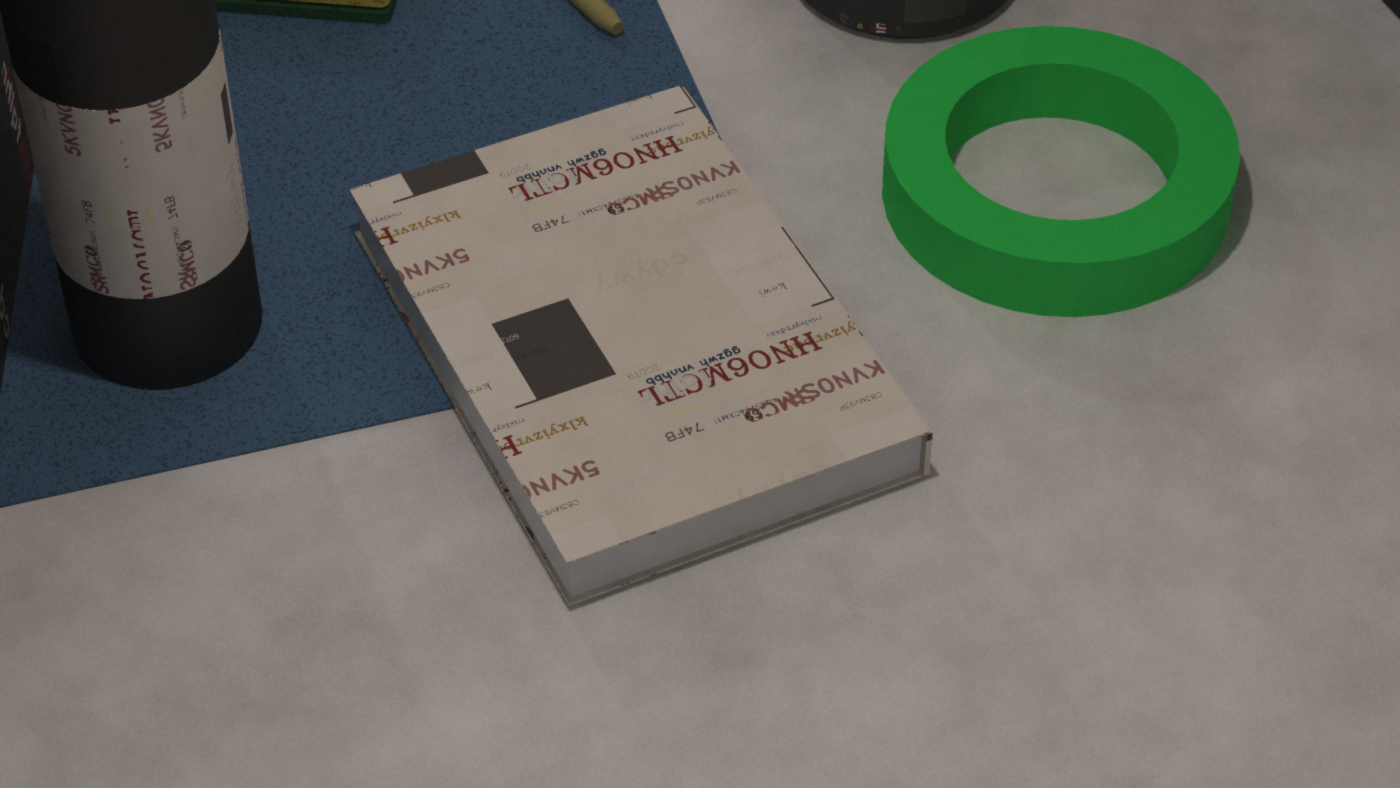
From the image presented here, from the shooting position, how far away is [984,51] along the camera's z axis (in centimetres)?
100.0

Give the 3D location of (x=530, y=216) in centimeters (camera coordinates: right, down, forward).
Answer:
(-5.4, -5.7, 95.0)

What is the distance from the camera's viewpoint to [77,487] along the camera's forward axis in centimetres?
89.8

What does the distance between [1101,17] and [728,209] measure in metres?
0.18

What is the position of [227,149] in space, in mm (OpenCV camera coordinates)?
(-140, -72, 883)

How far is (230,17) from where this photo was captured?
3.440ft

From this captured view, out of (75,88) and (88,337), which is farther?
(88,337)

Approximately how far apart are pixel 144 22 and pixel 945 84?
28.6 cm

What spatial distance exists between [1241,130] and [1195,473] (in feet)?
0.52

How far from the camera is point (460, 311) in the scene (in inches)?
36.25

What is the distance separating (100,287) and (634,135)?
0.609 feet

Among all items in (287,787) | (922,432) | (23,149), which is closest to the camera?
(287,787)

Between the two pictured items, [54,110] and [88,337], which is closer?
[54,110]

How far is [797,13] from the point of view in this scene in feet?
3.45

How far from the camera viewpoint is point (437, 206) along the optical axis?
0.95m

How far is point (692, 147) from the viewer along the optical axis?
0.97 m

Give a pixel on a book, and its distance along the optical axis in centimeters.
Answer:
(636, 342), 91.1 centimeters

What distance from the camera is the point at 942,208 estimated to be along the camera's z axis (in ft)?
3.11
